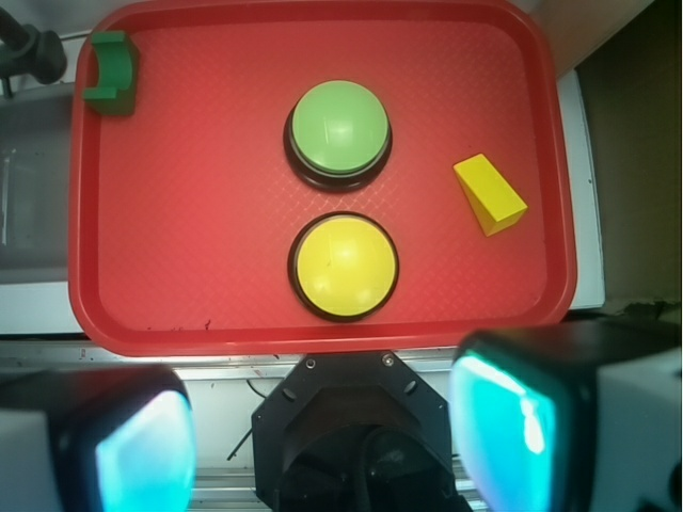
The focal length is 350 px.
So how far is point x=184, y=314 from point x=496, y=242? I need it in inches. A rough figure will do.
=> 11 inches or so.
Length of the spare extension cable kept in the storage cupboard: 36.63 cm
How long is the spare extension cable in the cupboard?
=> The spare extension cable is 36.63 cm long.
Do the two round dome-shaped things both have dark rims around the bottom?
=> Yes, they do.
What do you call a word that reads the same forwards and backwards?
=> A palindrome
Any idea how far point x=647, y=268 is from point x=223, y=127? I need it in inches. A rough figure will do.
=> Roughly 15 inches.
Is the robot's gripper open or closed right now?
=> It's open.
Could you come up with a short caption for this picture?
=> Push buttons and toy blocks on a tray
